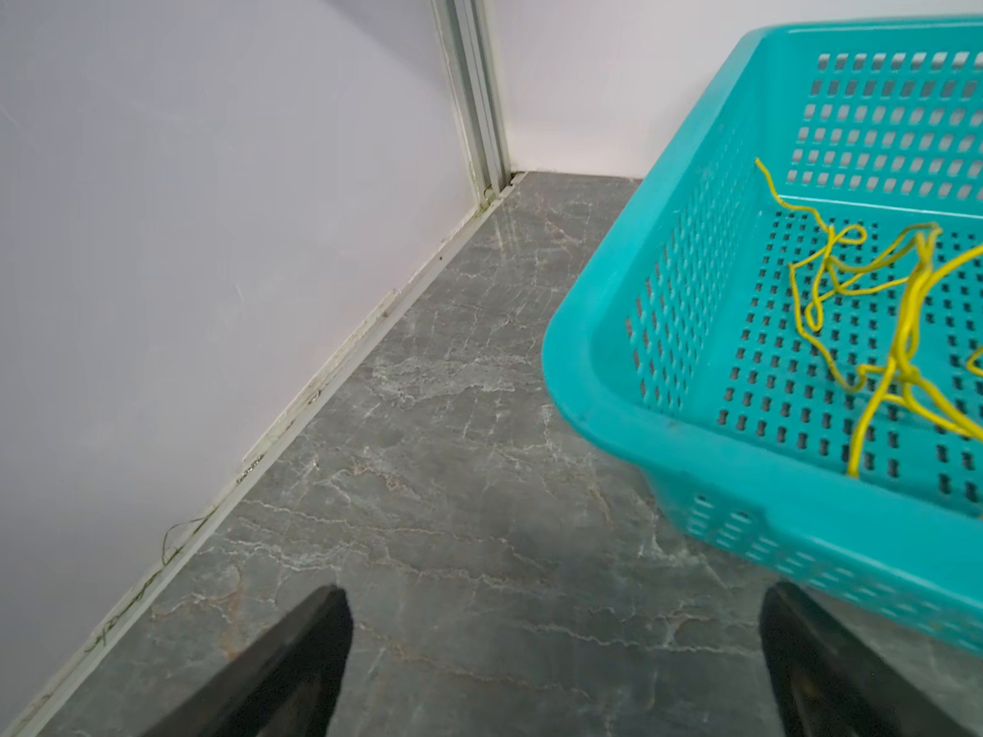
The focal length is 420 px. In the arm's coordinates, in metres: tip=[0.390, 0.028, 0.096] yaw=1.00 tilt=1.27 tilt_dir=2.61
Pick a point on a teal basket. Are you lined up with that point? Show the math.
Teal basket: at (968, 123)
Spot straight below the gripper: (568, 700)
Error right in the picture ≈ 0.271 m
Error up in the picture ≈ 0.261 m
Picture right, in the arm's axes = (cos(yaw), sin(yaw)) = (cos(1.00), sin(1.00)) = (0.540, 0.841)
Picture up, in the arm's axes = (-sin(yaw), cos(yaw)) = (-0.841, 0.540)
Move = error right × picture right + error up × picture up = 0.271 × (0.540, 0.841) + 0.261 × (-0.841, 0.540) = (-0.073, 0.369) m
Target = tip + move = (0.390, 0.028) + (-0.073, 0.369) = (0.317, 0.397) m
Length of the move = √((-0.073)² + 0.369²) = 0.376 m
Lined up (within 0.02 m)? 0.376 ≥ 0.02, so no
